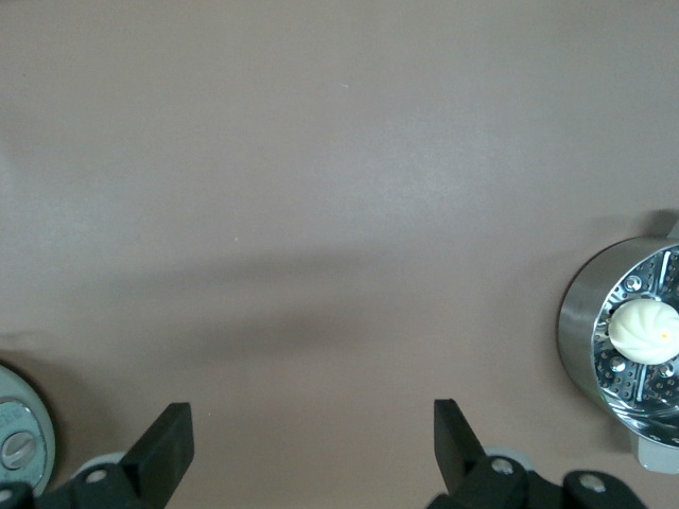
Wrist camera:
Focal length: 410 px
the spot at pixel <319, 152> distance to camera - 51 cm
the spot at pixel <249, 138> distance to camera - 51 cm
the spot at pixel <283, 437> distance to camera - 55 cm
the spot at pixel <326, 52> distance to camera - 50 cm
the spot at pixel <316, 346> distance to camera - 54 cm
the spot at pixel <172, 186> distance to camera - 52 cm
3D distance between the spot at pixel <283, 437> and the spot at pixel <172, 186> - 36 cm
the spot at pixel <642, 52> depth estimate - 49 cm
